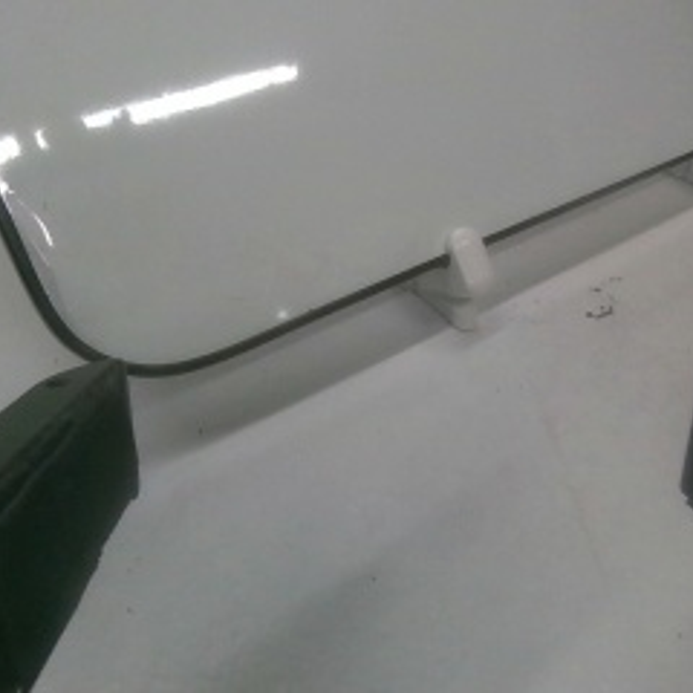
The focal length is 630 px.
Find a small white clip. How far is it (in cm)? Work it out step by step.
Position in the image: (454, 284)
Endpoints: (442, 310), (485, 248)
Size in the image = √((485 − 442)² + (310 − 248)²) = 75 px
Real size ≈ 2.6 cm
Depth = focal length × real size / size in the image = 630 × 2.6 / 75 = 21.8 cm
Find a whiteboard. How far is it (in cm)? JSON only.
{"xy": [238, 154], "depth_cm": 17.0}
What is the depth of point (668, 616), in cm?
15.5
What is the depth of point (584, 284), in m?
0.243
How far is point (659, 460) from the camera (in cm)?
18.8
